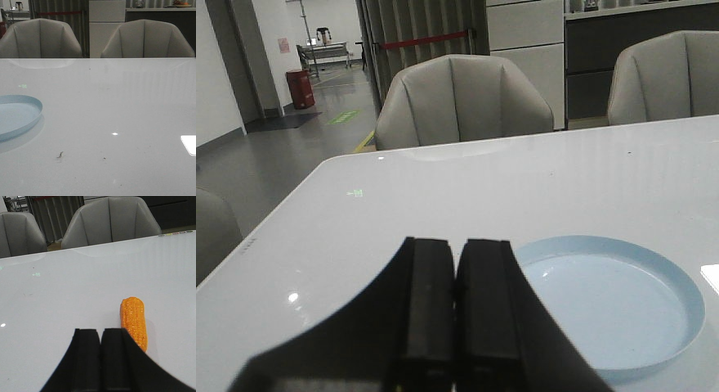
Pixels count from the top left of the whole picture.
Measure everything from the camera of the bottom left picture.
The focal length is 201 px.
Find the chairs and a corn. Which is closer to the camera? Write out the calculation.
Chairs: pixel (111, 221), depth ~ 103.3 cm
Corn: pixel (134, 320), depth ~ 33.7 cm
Compare the depths: 33.7 < 103.3
Answer: corn
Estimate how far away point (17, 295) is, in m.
0.573
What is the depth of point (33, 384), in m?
0.303
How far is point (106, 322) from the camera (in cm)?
40.4
